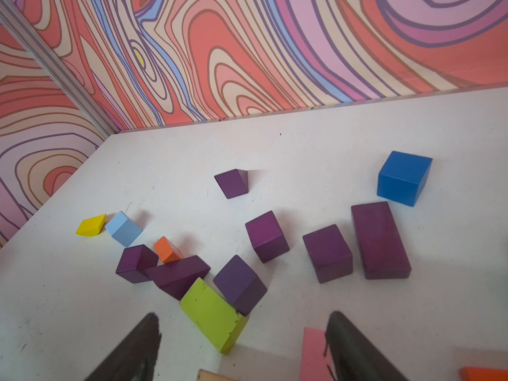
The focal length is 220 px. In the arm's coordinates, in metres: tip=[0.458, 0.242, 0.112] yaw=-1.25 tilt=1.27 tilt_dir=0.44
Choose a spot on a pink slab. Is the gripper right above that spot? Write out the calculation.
Pink slab: at (313, 361)
Going straight down, the gripper lands at: (291, 372)
Error right in the image ≈ 0.019 m
Error up in the image ≈ 0.000 m
Image right, in the arm's axes = (cos(yaw), sin(yaw)) = (cos(-1.25), sin(-1.25)) = (0.315, -0.949)
Image up, in the arm's axes = (-sin(yaw), cos(yaw)) = (0.949, 0.315)
Move = error right × image right + error up × image up = 0.019 × (0.315, -0.949) + 0.000 × (0.949, 0.315) = (0.006, -0.018) m
Goal = tip + move = (0.458, 0.242) + (0.006, -0.018) = (0.464, 0.224) m
Length of the move = √(0.006² + (-0.018)²) = 0.019 m
Lined up (within 0.02 m)? 0.019 < 0.02, so yes
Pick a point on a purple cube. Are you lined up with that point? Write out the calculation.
Purple cube: at (240, 283)
Going straight down, the gripper lands at: (291, 372)
Error right in the image ≈ -0.030 m
Error up in the image ≈ 0.053 m
Image right, in the arm's axes = (cos(yaw), sin(yaw)) = (cos(-1.25), sin(-1.25)) = (0.315, -0.949)
Image up, in the arm's axes = (-sin(yaw), cos(yaw)) = (0.949, 0.315)
Move = error right × image right + error up × image up = -0.030 × (0.315, -0.949) + 0.053 × (0.949, 0.315) = (0.041, 0.045) m
Goal = tip + move = (0.458, 0.242) + (0.041, 0.045) = (0.499, 0.287) m
Length of the move = √(0.041² + 0.045²) = 0.061 m
Lined up (within 0.02 m)? 0.061 ≥ 0.02, so no
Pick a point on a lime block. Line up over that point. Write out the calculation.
Lime block: at (213, 315)
Going straight down, the gripper lands at: (291, 372)
Error right in the image ≈ -0.060 m
Error up in the image ≈ 0.039 m
Image right, in the arm's axes = (cos(yaw), sin(yaw)) = (cos(-1.25), sin(-1.25)) = (0.315, -0.949)
Image up, in the arm's axes = (-sin(yaw), cos(yaw)) = (0.949, 0.315)
Move = error right × image right + error up × image up = -0.060 × (0.315, -0.949) + 0.039 × (0.949, 0.315) = (0.018, 0.069) m
Goal = tip + move = (0.458, 0.242) + (0.018, 0.069) = (0.476, 0.311) m
Length of the move = √(0.018² + 0.069²) = 0.071 m
Lined up to begin with (within 0.02 m)? 0.071 ≥ 0.02, so no
